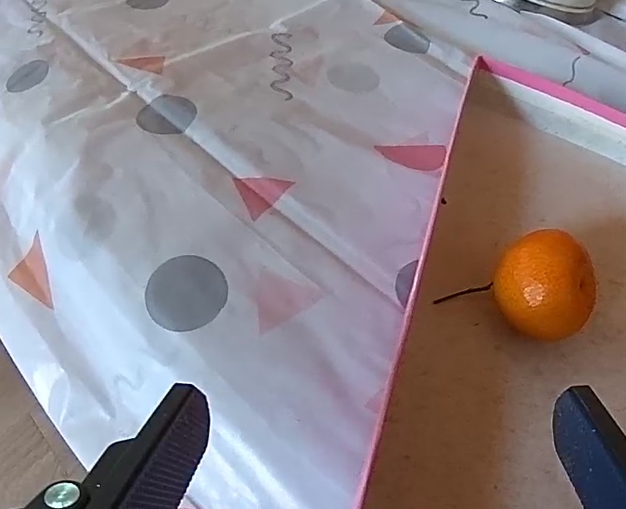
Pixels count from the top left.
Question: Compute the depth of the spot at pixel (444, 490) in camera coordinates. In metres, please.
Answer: 0.143 metres

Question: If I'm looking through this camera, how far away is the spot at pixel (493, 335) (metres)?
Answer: 0.178 metres

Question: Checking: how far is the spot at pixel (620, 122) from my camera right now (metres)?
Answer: 0.245 metres

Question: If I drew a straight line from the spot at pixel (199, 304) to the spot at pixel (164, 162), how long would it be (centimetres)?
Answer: 7.2 centimetres

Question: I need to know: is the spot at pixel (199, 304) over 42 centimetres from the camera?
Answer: nope

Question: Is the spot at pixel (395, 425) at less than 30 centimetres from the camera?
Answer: yep

